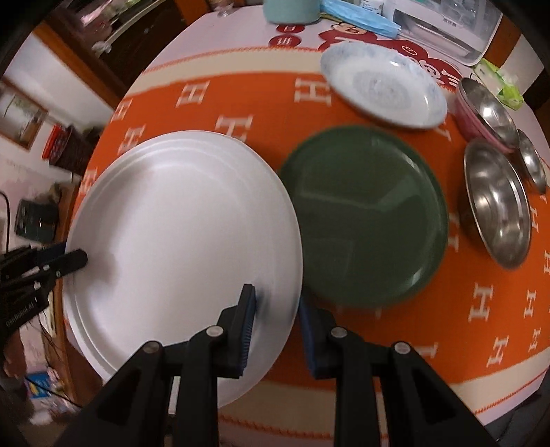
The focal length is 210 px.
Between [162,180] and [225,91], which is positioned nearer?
[162,180]

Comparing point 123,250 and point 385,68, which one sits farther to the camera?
point 385,68

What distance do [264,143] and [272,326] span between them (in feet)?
0.602

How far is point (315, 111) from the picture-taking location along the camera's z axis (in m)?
0.223

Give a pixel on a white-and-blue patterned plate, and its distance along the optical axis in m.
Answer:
[383,83], 0.220 m

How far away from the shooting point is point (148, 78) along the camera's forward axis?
296 mm

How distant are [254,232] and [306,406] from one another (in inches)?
7.26

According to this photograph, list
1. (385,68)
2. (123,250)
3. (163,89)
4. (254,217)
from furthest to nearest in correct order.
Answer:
(163,89) > (385,68) > (123,250) > (254,217)

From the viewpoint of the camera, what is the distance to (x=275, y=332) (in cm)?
10.6

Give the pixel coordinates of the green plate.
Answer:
[365,215]

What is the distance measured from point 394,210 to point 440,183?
0.082 meters

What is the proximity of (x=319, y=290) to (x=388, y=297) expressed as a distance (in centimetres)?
6.5

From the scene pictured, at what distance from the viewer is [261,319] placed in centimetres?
11.0

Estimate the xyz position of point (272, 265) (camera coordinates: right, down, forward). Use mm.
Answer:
(-1, 23, 118)

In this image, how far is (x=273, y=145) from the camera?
218 mm

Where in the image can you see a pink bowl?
[466,118]

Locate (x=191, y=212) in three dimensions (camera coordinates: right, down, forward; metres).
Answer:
(-0.065, -0.009, 0.158)

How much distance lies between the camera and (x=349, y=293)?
0.167m

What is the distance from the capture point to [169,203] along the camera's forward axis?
0.535 feet

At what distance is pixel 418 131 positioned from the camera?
204 mm
